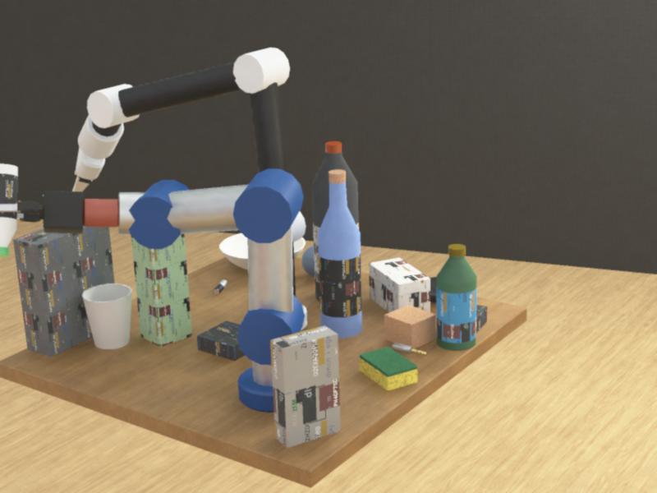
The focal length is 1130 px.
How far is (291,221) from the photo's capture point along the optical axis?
168.0cm

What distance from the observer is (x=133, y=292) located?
4.482m

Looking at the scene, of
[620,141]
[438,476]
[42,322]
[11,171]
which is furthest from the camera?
[620,141]

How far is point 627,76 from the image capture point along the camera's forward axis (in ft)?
14.078

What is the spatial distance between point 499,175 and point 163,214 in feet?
9.753

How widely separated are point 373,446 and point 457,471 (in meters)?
0.272

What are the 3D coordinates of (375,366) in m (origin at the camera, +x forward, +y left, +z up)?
(1.852, -0.078, -0.197)

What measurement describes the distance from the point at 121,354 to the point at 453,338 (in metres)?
0.587

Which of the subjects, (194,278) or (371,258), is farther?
(371,258)

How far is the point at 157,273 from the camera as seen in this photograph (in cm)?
198.0

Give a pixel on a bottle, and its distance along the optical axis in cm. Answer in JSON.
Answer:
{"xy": [456, 302], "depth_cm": 194.1}

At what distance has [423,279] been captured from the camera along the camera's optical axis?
210.0 centimetres

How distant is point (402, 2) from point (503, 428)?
191.6 centimetres

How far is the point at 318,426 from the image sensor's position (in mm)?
1687

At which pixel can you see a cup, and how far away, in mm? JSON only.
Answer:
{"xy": [109, 314], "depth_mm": 1988}

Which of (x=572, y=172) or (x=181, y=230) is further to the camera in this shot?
(x=572, y=172)

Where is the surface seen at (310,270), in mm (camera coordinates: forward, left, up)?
(2301, 38, -50)

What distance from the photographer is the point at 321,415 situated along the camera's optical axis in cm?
168.5

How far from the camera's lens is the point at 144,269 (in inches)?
78.56
